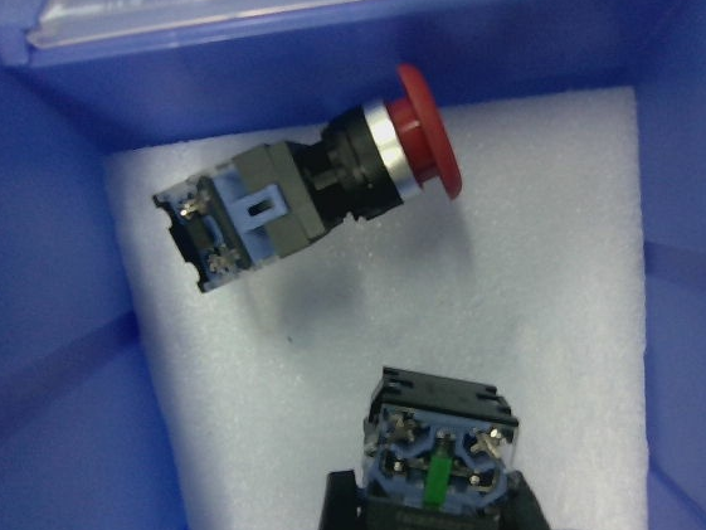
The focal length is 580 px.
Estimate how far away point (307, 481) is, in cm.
20.3
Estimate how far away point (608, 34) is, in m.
0.164
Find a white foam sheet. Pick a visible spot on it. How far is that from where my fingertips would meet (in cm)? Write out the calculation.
Where the fingertips would meet: pixel (423, 507), depth ≈ 16.0 cm
White foam sheet: pixel (507, 286), depth ≈ 19.6 cm
Forward = object depth − fingertip depth = 19.6 − 16.0 = 3.6 cm
Right of the fingertips ≈ 3.1 cm
Down from the fingertips ≈ -6.1 cm
Total distance = √(forward² + right² + down²) = √(3.6² + 3.1² + (-6.1)²) = 7.7 cm
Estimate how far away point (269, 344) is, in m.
0.195
